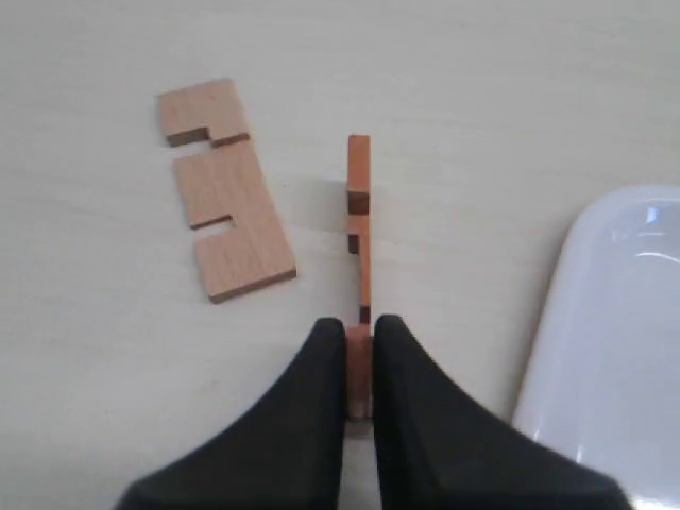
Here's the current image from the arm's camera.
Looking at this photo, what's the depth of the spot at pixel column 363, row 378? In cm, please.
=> 11.3 cm
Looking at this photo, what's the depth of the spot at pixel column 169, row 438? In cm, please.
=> 13.1 cm
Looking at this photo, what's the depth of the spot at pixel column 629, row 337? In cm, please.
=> 14.6 cm
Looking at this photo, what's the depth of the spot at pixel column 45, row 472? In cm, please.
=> 12.7 cm
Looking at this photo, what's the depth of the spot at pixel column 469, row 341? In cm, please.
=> 14.5 cm
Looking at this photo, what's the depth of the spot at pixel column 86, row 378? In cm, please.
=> 13.7 cm
